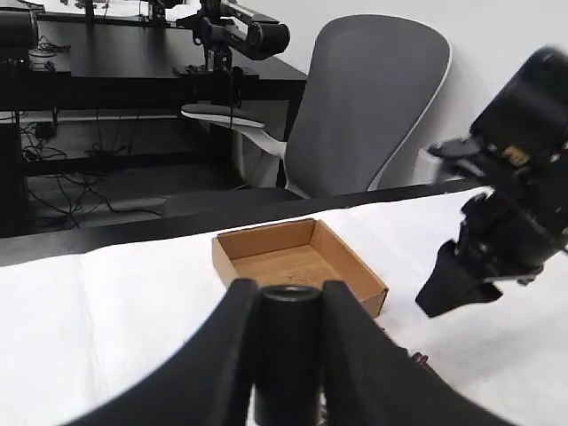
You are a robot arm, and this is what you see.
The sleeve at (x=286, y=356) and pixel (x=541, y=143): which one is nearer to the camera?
The sleeve at (x=286, y=356).
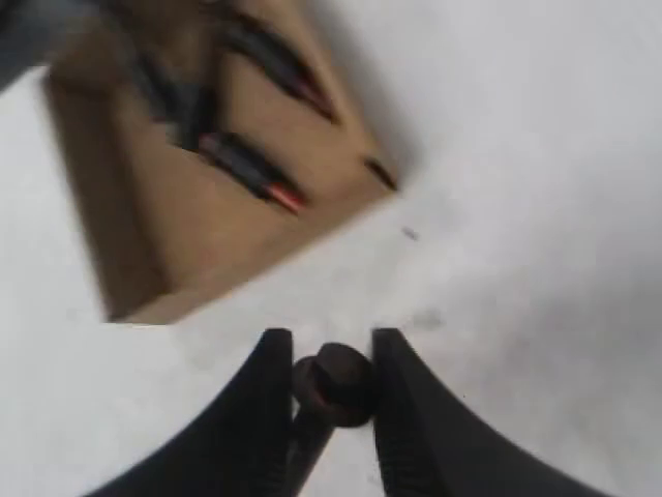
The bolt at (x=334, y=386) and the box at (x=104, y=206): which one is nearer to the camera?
The bolt.
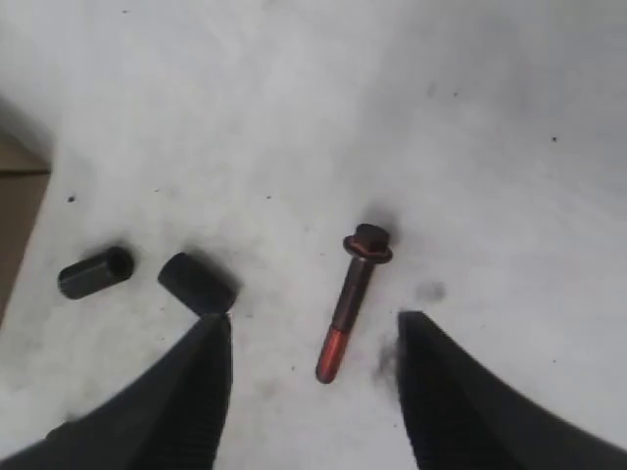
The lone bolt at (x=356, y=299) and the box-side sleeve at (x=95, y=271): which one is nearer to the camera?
The lone bolt.
